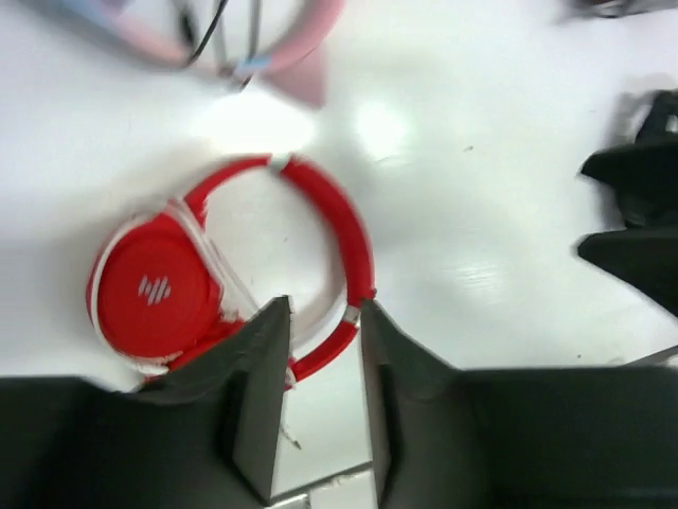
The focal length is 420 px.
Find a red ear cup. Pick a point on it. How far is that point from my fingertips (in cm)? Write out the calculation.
Where the fingertips would meet: at (324, 306), depth ≈ 14.9 cm
Red ear cup: at (159, 292), depth ≈ 23.9 cm
Ahead = object depth - fingertip depth = 23.9 - 14.9 = 9.0 cm
Right of the fingertips ≈ -10.0 cm
Down from the fingertips ≈ 0.3 cm
Total distance = √(ahead² + right² + down²) = √(9.0² + (-10.0)² + 0.3²) = 13.5 cm
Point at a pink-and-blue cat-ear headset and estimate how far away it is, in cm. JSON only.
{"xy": [292, 66], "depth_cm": 27.8}
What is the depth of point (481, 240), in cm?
41.9
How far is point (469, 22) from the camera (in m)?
0.35
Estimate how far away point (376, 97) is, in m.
0.33
